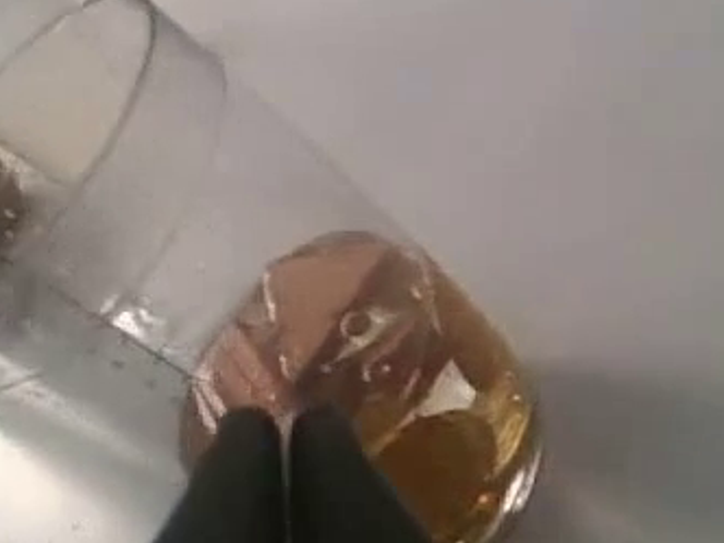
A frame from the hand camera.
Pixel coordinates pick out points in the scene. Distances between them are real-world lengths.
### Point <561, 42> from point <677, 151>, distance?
Looks like 7.5 cm.

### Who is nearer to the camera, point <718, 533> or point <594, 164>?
Point <718, 533> is closer to the camera.

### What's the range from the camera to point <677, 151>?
About 30.5 cm from the camera.

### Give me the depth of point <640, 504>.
Roughly 25.2 cm from the viewpoint.

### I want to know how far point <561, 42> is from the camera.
Close to 36.2 cm.

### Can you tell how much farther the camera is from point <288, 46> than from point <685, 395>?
Estimated 22.4 cm.

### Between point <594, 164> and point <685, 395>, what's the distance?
I get 8.5 cm.

